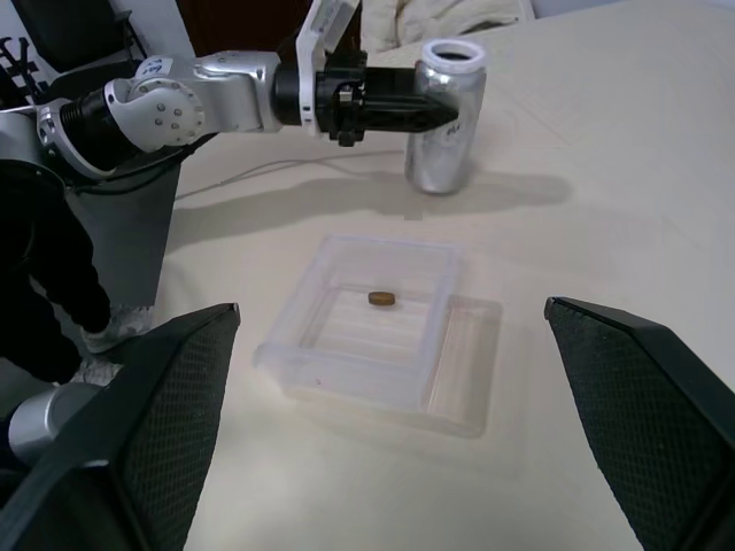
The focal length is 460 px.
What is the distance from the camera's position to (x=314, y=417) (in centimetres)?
28.4

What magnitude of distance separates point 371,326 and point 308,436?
3.51 inches

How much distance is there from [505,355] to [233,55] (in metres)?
0.304

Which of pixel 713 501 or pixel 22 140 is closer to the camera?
pixel 713 501

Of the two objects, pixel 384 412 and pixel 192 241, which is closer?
pixel 384 412

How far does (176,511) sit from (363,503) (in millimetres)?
196

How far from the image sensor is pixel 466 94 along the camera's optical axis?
1.145 ft

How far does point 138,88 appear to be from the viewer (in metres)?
0.337

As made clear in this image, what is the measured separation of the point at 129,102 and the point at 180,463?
34.4 centimetres

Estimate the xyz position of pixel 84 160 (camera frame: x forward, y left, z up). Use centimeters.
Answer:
(36.0, 22.0, 9.0)

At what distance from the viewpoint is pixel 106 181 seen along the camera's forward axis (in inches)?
15.20

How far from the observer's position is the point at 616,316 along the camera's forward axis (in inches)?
3.29

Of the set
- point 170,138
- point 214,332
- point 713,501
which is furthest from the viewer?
point 170,138

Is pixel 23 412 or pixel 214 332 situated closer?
pixel 214 332

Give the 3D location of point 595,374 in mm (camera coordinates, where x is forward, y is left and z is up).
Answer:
(84, -43, -19)

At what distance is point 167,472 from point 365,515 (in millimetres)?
200

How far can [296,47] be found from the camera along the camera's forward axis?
1.101 feet

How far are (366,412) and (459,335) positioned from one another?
0.083m

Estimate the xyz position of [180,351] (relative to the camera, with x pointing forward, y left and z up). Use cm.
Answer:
(7.2, 2.9, -1.2)

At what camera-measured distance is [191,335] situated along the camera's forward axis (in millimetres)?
77

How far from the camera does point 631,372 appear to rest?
7.4 cm

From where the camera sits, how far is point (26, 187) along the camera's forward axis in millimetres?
328

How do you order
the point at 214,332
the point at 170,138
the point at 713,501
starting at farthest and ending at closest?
the point at 170,138 > the point at 214,332 > the point at 713,501
